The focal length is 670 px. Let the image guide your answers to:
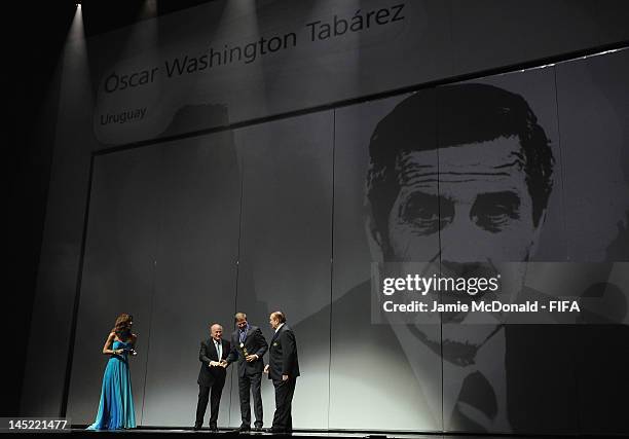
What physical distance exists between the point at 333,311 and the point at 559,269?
3176 mm

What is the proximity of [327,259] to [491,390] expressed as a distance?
2964 millimetres

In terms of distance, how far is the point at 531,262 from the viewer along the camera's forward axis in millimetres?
8570

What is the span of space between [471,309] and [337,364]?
2069 mm

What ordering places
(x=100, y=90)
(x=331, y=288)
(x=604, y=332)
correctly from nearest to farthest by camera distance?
(x=604, y=332) → (x=331, y=288) → (x=100, y=90)

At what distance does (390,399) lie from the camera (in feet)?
29.6

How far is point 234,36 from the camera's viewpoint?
11469 millimetres

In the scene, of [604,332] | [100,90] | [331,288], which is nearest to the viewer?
[604,332]

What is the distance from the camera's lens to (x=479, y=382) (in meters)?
8.52

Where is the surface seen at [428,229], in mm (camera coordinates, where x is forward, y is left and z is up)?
(9289, -1585, -143)

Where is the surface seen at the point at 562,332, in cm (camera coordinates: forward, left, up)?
(827, -308, -140)

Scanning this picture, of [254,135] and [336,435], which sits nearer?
[336,435]

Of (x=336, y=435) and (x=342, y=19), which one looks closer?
(x=336, y=435)

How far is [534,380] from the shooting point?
8242 millimetres

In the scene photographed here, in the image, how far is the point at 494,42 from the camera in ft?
30.3

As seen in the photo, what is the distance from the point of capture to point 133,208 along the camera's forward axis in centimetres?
1183

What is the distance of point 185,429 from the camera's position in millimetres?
10352

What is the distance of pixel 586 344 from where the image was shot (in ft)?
26.6

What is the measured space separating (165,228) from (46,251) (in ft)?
8.89

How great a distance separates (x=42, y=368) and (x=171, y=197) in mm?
3874

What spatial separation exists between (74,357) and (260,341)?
179 inches

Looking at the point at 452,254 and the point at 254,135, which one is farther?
the point at 254,135

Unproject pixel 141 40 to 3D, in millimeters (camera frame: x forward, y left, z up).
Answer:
(12508, 3254, 3360)
